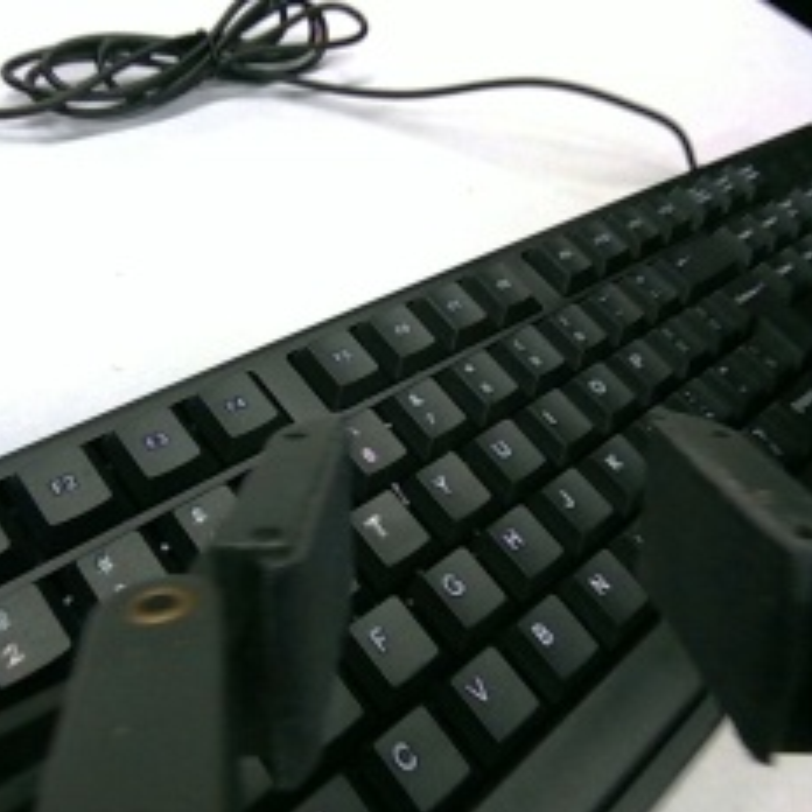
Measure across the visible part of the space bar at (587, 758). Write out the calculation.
Real size ≈ 1.6 cm
Endpoints: (556, 728), (618, 789)
Size in pixels = √((618 − 556)² + (789 − 728)²) = 87 px
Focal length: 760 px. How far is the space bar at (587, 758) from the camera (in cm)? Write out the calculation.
Distance = focal length × real size ÷ size in pixels = 760 × 1.6 ÷ 87 = 14.0 cm
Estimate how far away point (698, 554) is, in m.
0.089
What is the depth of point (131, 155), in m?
0.237
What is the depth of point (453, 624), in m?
0.150
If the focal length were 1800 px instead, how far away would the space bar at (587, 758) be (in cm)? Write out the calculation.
Distance = focal length × real size ÷ size in pixels = 1800 × 1.6 ÷ 87 = 33.1 cm
